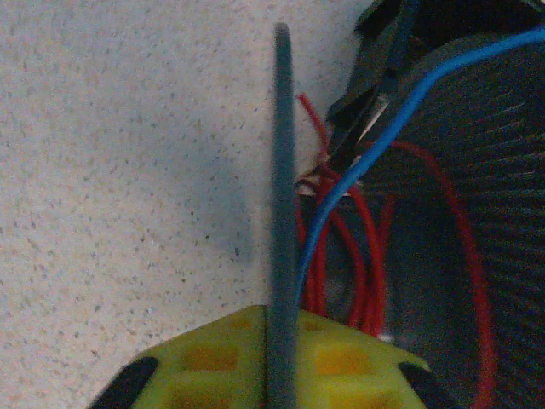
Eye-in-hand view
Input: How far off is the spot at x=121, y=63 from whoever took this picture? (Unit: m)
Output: Roughly 0.226 metres.
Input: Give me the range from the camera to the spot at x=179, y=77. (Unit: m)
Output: Roughly 0.237 metres.
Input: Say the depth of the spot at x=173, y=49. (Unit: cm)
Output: Roughly 23.8 centimetres.
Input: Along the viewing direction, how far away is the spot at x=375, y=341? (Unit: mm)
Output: Roughly 71 millimetres.
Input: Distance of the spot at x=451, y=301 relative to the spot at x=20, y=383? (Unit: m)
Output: Roughly 0.232 metres.
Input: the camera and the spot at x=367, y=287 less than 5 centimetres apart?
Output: No.
